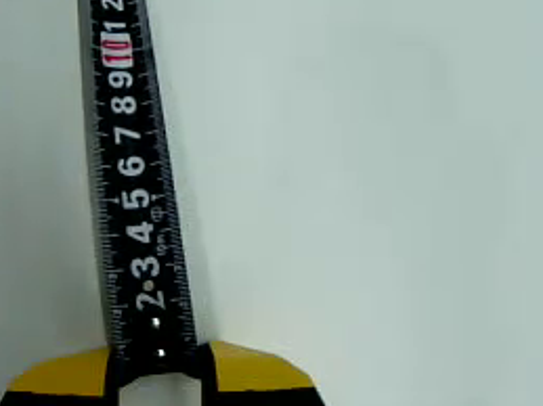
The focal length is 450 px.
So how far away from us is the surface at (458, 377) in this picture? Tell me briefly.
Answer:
Depth: 0.145 metres.
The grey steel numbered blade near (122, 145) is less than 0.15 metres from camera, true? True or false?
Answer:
true
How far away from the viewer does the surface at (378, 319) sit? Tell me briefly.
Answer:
Its depth is about 0.142 metres.
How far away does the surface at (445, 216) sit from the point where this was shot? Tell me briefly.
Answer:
Approximately 0.153 metres.
